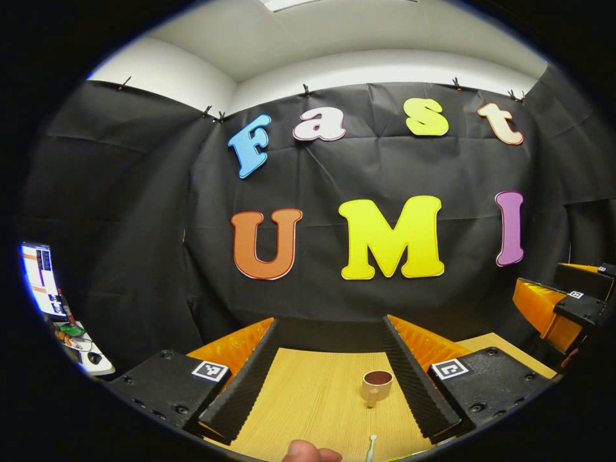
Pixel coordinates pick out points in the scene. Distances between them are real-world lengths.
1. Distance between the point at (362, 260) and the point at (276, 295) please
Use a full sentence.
As the crow flies, the point at (362, 260) to the point at (276, 295) is 13.2 inches.
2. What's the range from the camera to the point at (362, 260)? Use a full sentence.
The picture puts the point at (362, 260) at a depth of 24.5 inches.
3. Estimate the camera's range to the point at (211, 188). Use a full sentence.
Looking through the camera, the point at (211, 188) is about 33.2 inches away.
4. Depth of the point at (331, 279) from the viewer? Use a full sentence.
Looking through the camera, the point at (331, 279) is about 25.4 inches away.
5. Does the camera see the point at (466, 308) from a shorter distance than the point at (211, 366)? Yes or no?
no
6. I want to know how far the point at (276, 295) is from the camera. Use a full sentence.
The z-distance from the camera to the point at (276, 295) is 27.3 inches.
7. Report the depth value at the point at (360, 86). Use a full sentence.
From the viewpoint of this photo, the point at (360, 86) is 29.2 inches away.
